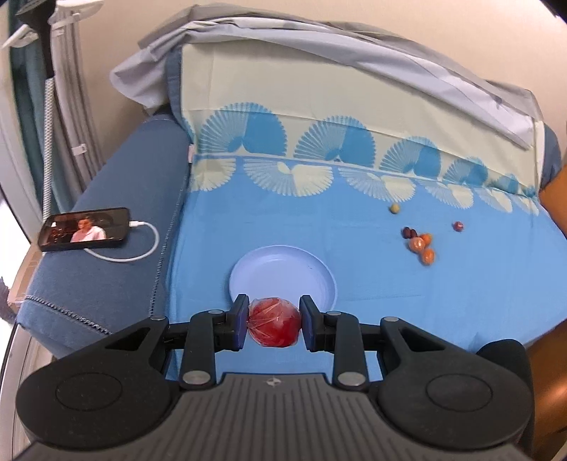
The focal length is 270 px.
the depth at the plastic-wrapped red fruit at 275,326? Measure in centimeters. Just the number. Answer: 13.0
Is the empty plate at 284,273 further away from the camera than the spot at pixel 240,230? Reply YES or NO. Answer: NO.
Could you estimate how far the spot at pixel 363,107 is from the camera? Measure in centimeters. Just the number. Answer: 73.4
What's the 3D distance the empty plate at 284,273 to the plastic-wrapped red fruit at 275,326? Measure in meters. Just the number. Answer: 0.409
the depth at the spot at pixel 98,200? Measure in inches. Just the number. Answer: 15.9
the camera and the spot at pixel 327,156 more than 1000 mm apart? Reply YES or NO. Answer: NO.
